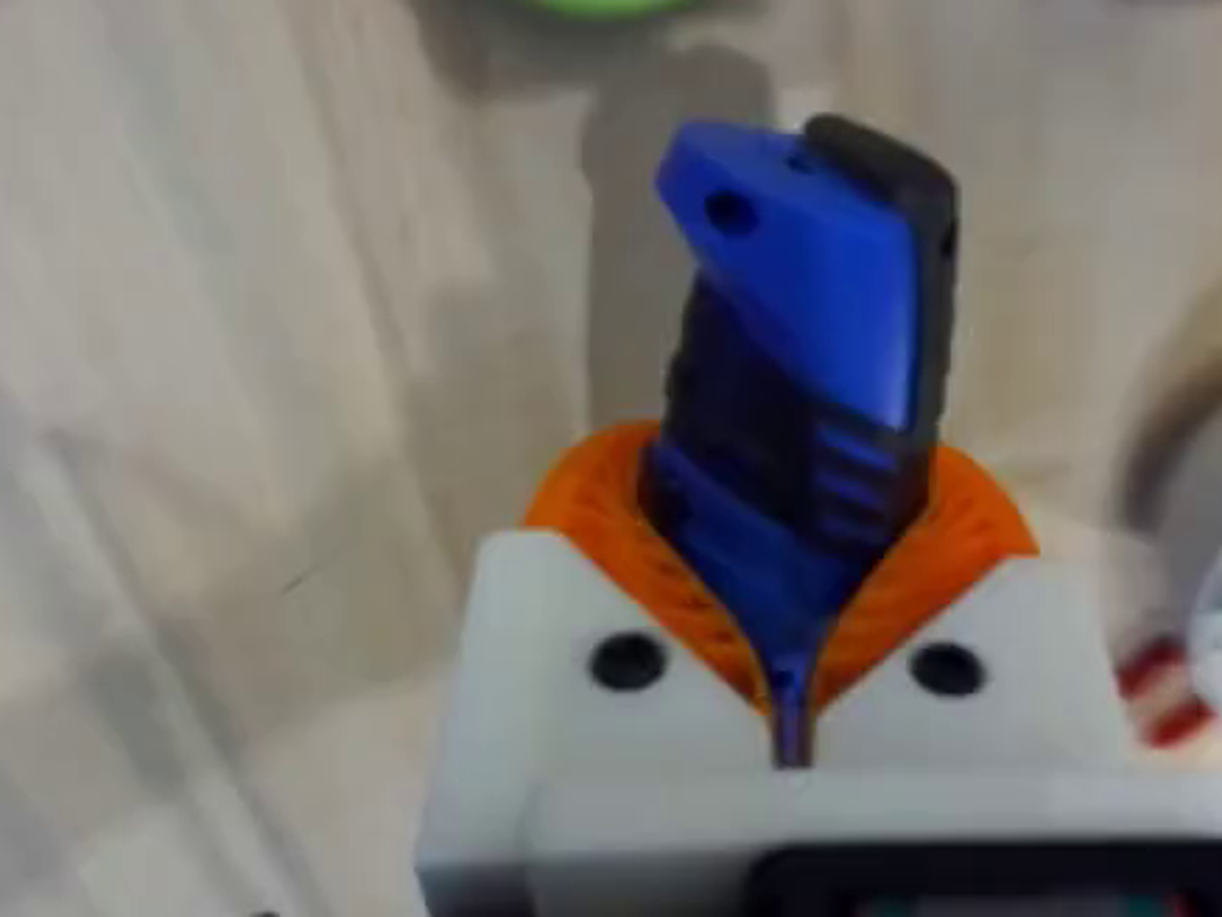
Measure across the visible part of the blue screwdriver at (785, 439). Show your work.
True span ≈ 4.5 cm
Edges: (662, 434), (933, 445)
Span in the image = √((933 − 662)² + (445 − 434)²) = 271 px
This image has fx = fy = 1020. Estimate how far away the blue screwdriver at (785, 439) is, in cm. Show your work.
Depth = focal length × true span ÷ span in the image = 1020 × 4.5 ÷ 271 = 16.9 cm
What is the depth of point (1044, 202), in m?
0.327
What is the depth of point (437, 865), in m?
0.117
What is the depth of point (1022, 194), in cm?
32.4
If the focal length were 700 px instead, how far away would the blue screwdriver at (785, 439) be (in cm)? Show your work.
Depth = focal length × true span ÷ span in the image = 700 × 4.5 ÷ 271 = 11.6 cm
